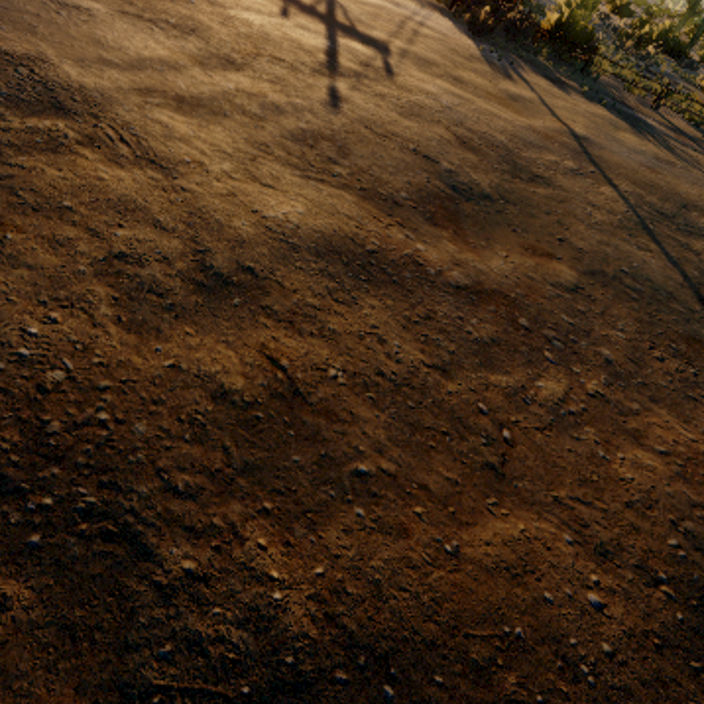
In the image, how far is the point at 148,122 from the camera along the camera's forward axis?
19.2 ft

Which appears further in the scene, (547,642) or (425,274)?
(425,274)

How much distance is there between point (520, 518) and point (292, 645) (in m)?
1.97

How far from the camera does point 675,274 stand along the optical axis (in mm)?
9357

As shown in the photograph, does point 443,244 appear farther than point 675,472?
Yes

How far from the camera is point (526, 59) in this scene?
19571 millimetres

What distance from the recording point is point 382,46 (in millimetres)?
13066

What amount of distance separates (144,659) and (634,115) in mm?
20474

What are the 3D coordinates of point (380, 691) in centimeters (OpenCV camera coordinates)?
(10, 150, 300)

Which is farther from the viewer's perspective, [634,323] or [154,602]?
[634,323]

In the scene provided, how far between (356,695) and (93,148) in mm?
4543

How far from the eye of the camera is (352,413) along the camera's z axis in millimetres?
4227

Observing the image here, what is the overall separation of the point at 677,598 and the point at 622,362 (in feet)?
9.03

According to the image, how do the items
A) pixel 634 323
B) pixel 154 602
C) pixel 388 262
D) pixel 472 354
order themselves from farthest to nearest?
pixel 634 323 > pixel 388 262 > pixel 472 354 > pixel 154 602

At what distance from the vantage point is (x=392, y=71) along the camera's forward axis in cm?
1159

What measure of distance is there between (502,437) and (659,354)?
3154mm

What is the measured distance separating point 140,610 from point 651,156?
1526 cm

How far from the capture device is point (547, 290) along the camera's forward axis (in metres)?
7.28

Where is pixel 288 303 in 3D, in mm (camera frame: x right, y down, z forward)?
(-511, -381, 4758)

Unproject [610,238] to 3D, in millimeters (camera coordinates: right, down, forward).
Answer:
(3533, -1639, 9427)

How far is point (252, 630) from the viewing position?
2840mm

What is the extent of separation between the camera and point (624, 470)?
531cm

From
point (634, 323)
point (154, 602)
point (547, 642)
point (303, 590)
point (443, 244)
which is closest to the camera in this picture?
point (154, 602)
